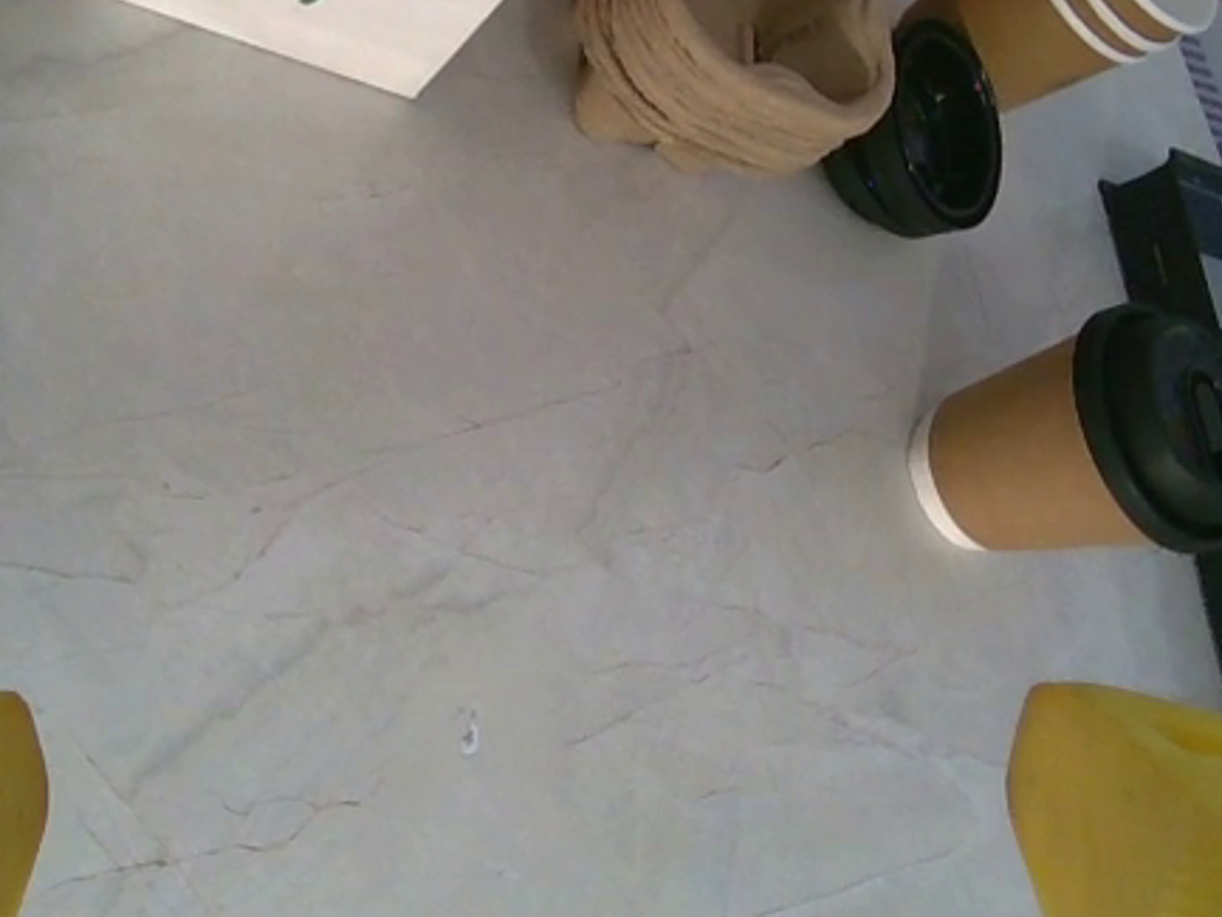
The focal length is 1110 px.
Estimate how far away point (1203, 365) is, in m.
0.38
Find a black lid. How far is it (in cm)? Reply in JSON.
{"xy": [1172, 430], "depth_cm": 36.0}
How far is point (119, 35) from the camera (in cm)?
32.9
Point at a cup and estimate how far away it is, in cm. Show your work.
Pixel: (1116, 438)
Endpoints: (1086, 547), (1090, 321)
Size in pixels = sqrt((1090 - 1086)**2 + (547 - 321)**2) = 226 px
Real size ~ 8.1 cm
Depth = focal length * real size / size in pixels = 1110 * 8.1 / 226 = 39.8 cm
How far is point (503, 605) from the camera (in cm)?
33.3
